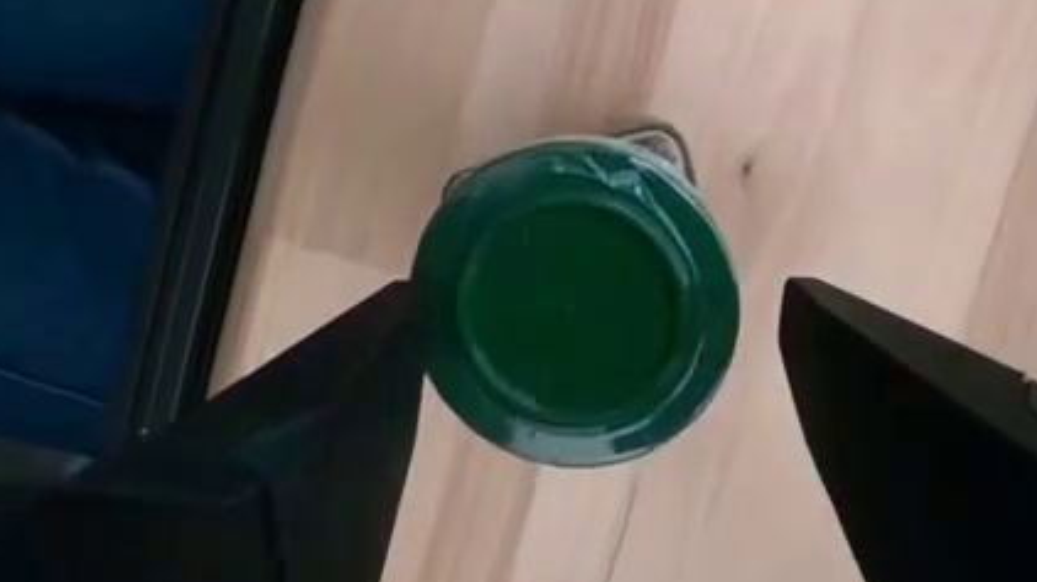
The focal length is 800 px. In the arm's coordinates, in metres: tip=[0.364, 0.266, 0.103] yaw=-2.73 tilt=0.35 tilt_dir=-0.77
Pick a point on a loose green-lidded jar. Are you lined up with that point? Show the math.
Loose green-lidded jar: at (576, 308)
Where the gripper would land: (613, 313)
Offset right in the picture ≈ -0.004 m
Offset up in the picture ≈ 0.003 m
Picture right, in the arm's axes = (cos(yaw), sin(yaw)) = (cos(-2.73), sin(-2.73)) = (-0.916, -0.400)
Picture up, in the arm's axes = (-sin(yaw), cos(yaw)) = (0.400, -0.916)
Move = offset right * picture right + offset up * picture up = -0.004 * (-0.916, -0.400) + 0.003 * (0.400, -0.916) = (0.005, -0.001) m
Target = tip + move = (0.364, 0.266) + (0.005, -0.001) = (0.369, 0.265) m
Distance to move = sqrt(0.005^2 + (-0.001)^2) = 0.005 m
Lined up (within 0.02 m)? 0.005 < 0.02, so yes
